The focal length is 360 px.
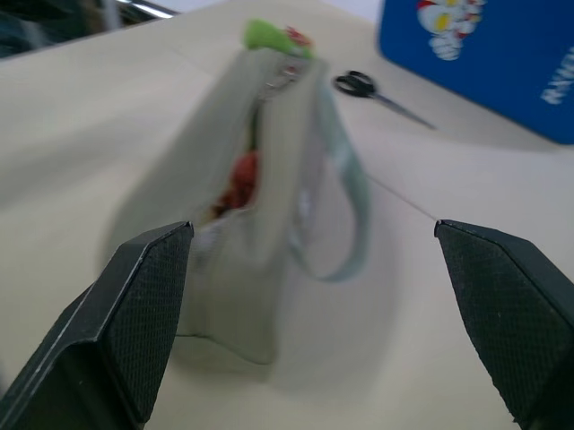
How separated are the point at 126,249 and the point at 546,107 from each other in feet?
1.586

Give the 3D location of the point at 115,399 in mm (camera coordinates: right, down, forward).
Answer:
(-30, 33, 62)

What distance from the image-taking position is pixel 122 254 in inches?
2.89

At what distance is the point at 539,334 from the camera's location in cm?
6.2

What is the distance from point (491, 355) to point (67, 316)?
0.084 metres

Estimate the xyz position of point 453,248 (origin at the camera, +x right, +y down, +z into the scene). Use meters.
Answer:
(0.044, 0.009, 0.092)

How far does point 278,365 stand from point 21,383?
0.558 ft

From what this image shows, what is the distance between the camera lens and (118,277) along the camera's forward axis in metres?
0.067

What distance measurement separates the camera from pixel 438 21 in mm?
436

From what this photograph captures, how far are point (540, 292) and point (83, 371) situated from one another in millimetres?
79

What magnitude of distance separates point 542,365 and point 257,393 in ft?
0.538

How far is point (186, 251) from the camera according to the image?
9.7 centimetres

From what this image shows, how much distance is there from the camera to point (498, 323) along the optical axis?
7.3cm

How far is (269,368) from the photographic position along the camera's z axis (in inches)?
8.03

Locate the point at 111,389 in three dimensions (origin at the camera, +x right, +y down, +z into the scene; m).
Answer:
(-0.030, 0.030, 0.060)

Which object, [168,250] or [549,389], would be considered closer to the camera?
[549,389]

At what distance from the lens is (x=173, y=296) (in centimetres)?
8.5

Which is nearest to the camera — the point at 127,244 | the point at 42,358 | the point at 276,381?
the point at 42,358

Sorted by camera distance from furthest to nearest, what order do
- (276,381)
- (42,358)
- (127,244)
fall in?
(276,381) → (127,244) → (42,358)

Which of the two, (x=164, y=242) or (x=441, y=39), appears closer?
(x=164, y=242)

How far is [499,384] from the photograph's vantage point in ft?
0.239

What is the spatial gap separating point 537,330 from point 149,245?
76 millimetres

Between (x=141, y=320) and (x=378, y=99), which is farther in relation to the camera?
(x=378, y=99)
